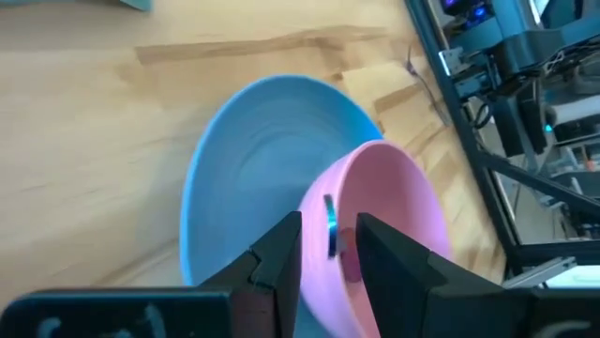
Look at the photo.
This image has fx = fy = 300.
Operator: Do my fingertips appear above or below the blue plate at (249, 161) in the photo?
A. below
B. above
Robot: A. below
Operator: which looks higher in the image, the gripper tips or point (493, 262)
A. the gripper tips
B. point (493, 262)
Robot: A. the gripper tips
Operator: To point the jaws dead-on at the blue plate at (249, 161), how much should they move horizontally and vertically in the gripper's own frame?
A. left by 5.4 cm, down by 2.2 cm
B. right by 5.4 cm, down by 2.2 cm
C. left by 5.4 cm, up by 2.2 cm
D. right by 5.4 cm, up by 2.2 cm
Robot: A. left by 5.4 cm, down by 2.2 cm
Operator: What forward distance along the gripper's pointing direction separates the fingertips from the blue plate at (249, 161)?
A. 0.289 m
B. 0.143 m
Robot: B. 0.143 m
